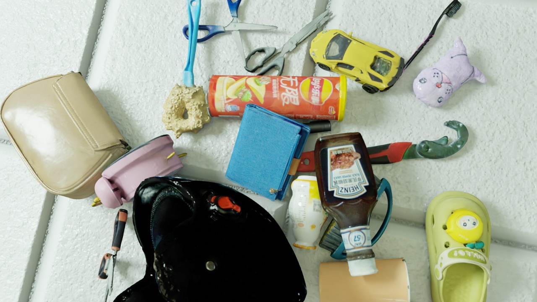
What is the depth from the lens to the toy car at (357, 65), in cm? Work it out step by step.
Opposite edges: (313, 38), (397, 80)
True size parallel to the image plane ≈ 15.1 cm
Size in pixels = √((397 - 313)² + (80 - 38)²) = 94 px
Focal length ≈ 380 px
Distance = focal length × true size / size in pixels = 380 × 15.1 / 94 = 61.0 cm
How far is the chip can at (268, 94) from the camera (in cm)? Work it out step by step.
Opposite edges: (206, 97), (345, 98)
True size parallel to the image plane ≈ 22.2 cm
Size in pixels = √((345 - 206)² + (98 - 97)²) = 139 px
Distance = focal length × true size / size in pixels = 380 × 22.2 / 139 = 60.7 cm
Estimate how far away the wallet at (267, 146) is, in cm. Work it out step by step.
Opposite edges: (280, 114), (252, 191)
True size parallel to the image plane ≈ 12.6 cm
Size in pixels = √((280 - 252)² + (191 - 114)²) = 82 px
Distance = focal length × true size / size in pixels = 380 × 12.6 / 82 = 58.4 cm
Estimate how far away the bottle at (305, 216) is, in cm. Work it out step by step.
Opposite edges: (301, 175), (313, 249)
True size parallel to the image plane ≈ 11.5 cm
Size in pixels = √((313 - 301)² + (249 - 175)²) = 75 px
Distance = focal length × true size / size in pixels = 380 × 11.5 / 75 = 58.3 cm
